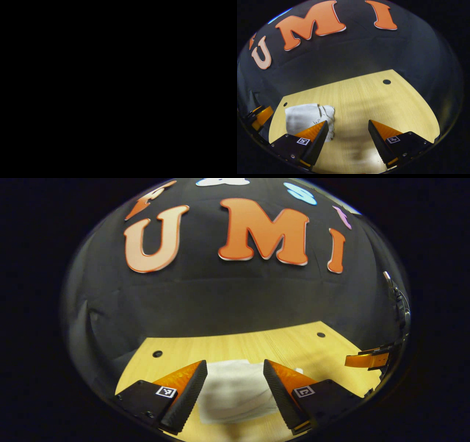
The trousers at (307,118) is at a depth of 303 mm.
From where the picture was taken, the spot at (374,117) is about 302 mm away.
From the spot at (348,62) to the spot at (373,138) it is 464 mm.
